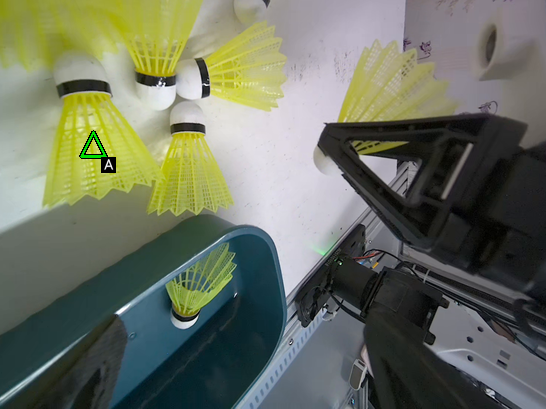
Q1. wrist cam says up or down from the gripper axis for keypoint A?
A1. up

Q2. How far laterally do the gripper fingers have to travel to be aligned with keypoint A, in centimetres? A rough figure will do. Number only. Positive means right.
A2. -8

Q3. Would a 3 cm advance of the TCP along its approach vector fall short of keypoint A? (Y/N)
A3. Y.

